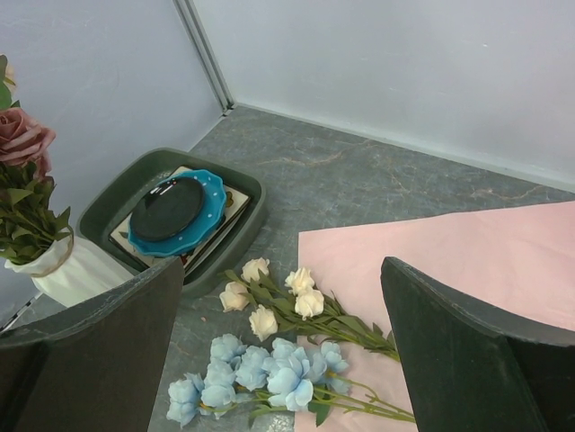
Operator: To pick up the cream rose located at (262, 319), how wide is it across? Measure in metres.
Robot: 0.036 meters.
Operator: How distant is the pink paper sheet located at (509, 258) from the cream rose located at (262, 319)? Measure in metres.
Robot: 0.360 meters.
